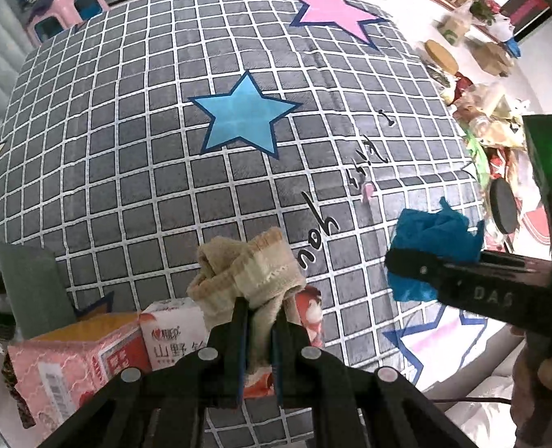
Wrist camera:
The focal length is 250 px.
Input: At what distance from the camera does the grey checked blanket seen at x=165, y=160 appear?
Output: Approx. 25.7 centimetres.
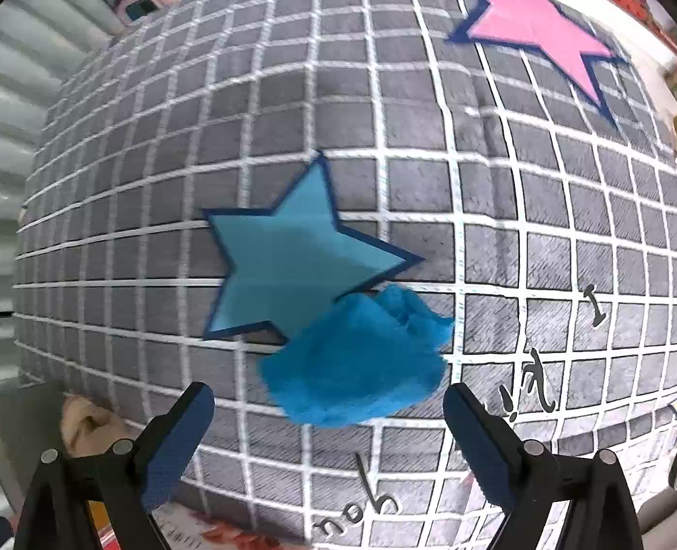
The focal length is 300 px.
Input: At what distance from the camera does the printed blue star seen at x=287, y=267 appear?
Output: Approx. 16.5 centimetres.
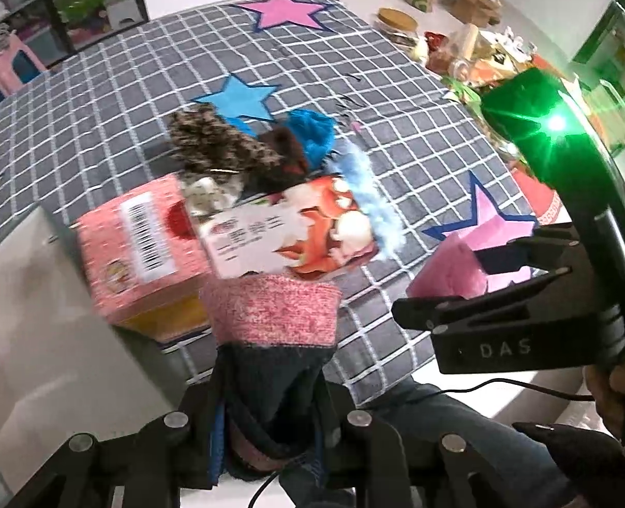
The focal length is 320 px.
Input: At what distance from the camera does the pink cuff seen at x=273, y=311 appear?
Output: Approx. 9.0 centimetres.
